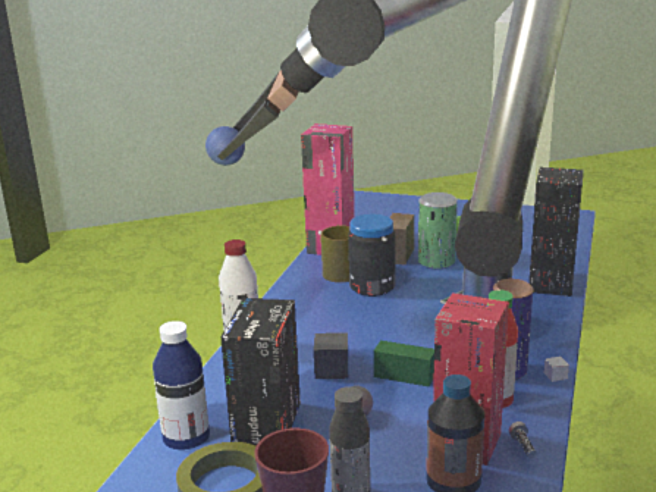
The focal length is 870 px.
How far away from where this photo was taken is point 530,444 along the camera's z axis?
1.02 metres

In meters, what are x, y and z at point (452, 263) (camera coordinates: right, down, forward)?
(0.219, 0.031, 1.522)

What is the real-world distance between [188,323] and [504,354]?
1931mm

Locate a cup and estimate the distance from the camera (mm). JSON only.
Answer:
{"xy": [294, 489], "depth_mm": 879}

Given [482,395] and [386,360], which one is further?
[386,360]

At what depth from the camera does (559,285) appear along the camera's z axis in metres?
1.40

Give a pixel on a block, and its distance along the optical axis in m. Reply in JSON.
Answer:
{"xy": [404, 363], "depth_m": 1.177}

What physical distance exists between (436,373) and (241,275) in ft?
1.16

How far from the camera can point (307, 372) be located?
122.4 cm

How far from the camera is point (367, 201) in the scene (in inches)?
72.18

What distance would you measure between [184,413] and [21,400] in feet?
5.17

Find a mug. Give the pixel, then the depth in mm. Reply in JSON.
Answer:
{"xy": [335, 254], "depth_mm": 1464}

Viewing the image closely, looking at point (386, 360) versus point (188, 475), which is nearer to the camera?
point (188, 475)

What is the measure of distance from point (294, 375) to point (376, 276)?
347mm

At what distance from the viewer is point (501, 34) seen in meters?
2.27

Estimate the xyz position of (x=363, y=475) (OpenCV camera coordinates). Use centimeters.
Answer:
(3.8, 25.0, 94.5)

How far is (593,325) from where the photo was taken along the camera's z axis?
2.72 m

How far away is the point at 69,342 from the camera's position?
2744mm

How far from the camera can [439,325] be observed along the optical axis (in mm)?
968
